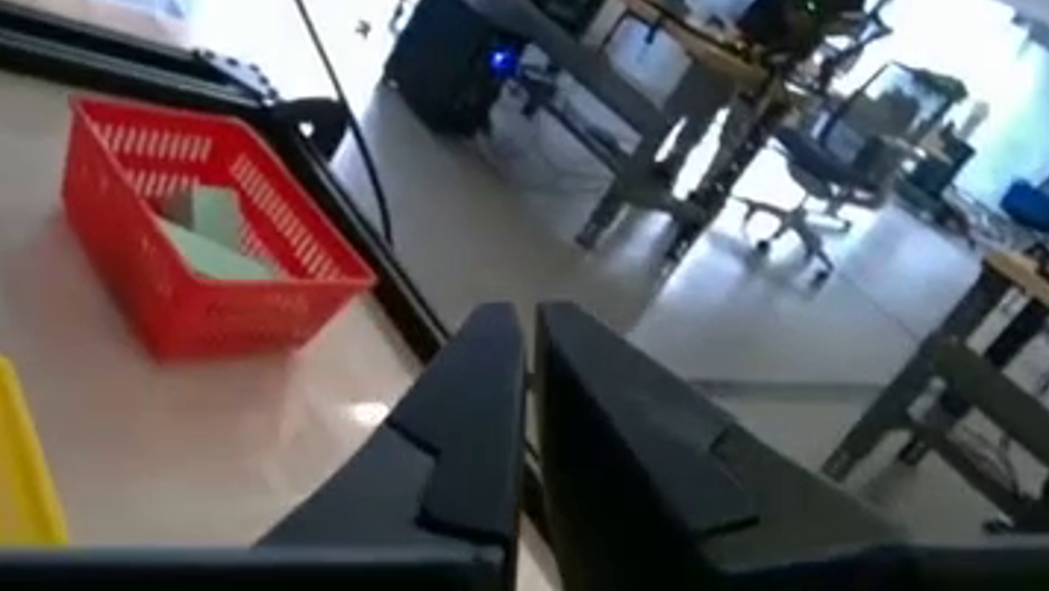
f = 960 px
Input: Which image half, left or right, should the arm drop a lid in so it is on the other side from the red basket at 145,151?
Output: Right.
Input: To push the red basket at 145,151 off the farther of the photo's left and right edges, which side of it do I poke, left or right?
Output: Left.
